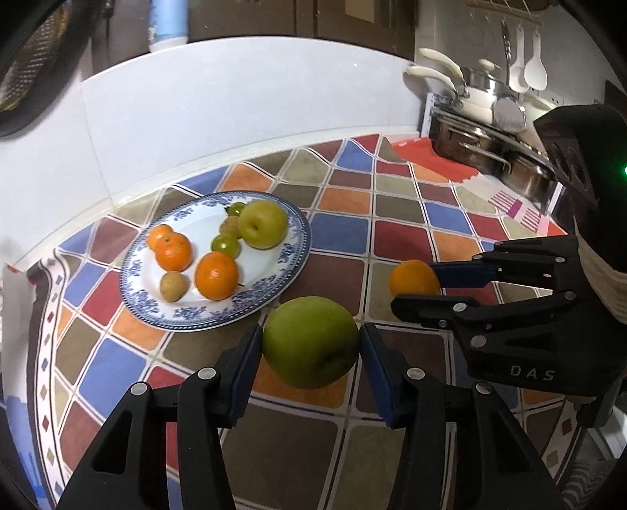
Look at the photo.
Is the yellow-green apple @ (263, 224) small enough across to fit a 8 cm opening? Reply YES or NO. YES
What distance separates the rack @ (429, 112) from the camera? 48.4 cm
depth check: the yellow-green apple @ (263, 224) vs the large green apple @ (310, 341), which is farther The yellow-green apple
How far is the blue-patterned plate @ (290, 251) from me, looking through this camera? 23.2 cm
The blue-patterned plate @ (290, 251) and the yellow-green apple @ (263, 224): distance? 3.7 cm
